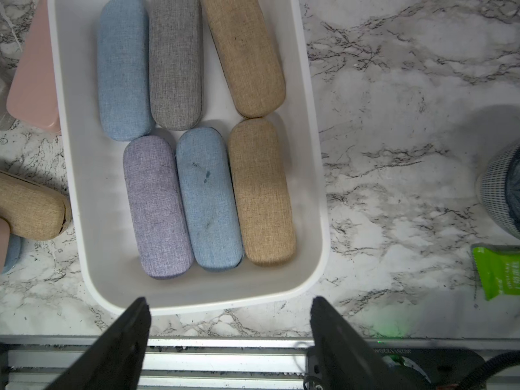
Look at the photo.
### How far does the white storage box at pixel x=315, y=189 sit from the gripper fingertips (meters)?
0.150 meters

